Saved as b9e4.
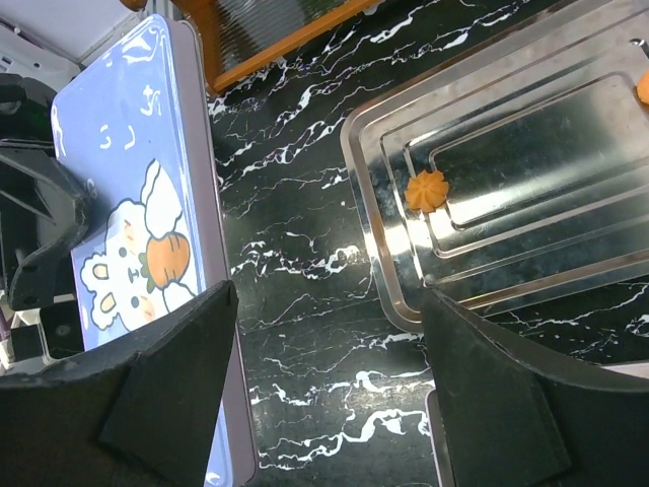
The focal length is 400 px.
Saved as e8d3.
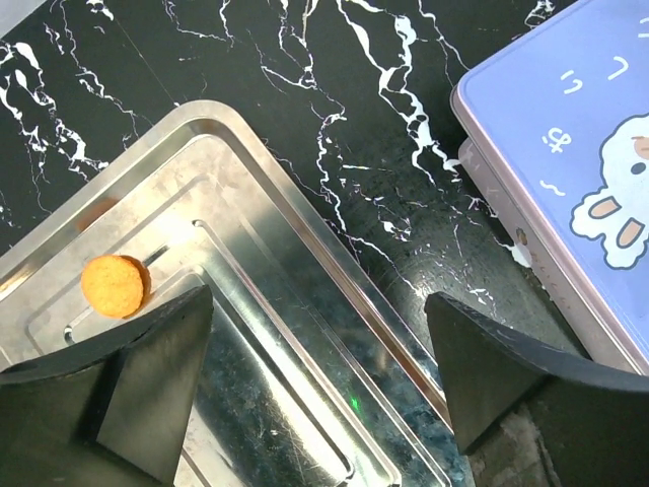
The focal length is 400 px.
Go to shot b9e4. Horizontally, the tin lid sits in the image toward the left.
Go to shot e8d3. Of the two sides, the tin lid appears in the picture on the right.
